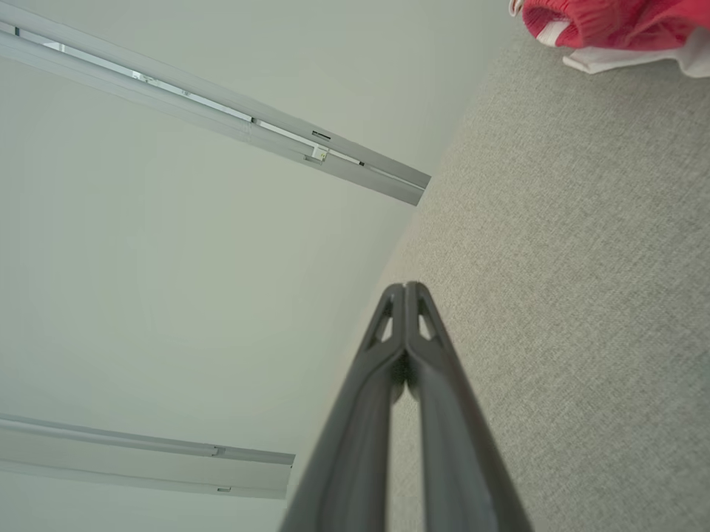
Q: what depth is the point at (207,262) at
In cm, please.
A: 79.5 cm.
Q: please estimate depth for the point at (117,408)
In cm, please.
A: 100.6 cm.
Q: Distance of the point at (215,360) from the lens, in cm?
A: 93.6 cm.
